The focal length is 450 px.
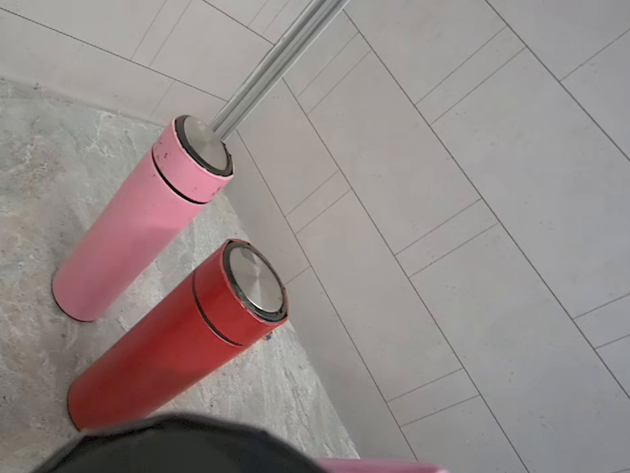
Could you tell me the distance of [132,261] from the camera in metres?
0.378

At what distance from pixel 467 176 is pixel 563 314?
0.196 m

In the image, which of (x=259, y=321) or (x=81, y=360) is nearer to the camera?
(x=259, y=321)

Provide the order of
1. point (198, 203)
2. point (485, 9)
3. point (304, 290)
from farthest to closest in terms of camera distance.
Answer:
point (304, 290) > point (485, 9) > point (198, 203)

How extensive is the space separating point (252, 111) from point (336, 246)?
28.7 centimetres

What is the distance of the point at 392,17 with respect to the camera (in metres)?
0.760

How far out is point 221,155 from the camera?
0.356 m

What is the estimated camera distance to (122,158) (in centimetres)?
61.8

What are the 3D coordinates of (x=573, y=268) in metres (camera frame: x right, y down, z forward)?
(0.291, 0.040, 0.656)

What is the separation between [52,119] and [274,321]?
455 millimetres

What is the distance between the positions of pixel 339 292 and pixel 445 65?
336mm

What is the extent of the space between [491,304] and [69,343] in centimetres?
54.2

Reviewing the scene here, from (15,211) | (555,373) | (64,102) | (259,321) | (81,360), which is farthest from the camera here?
(555,373)

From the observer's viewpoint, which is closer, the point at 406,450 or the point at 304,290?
the point at 406,450

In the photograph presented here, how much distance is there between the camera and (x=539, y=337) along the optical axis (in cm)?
66.4

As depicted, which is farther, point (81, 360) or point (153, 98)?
point (153, 98)

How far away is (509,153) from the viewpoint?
0.689m

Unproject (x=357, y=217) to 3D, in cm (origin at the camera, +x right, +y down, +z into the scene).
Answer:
(5.6, -2.5, 76.5)

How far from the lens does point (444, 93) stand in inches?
28.51

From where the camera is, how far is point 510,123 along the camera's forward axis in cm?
69.1

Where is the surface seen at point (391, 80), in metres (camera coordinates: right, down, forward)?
(0.100, -0.214, 0.755)

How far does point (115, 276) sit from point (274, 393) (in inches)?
11.74

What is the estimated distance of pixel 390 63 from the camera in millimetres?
757
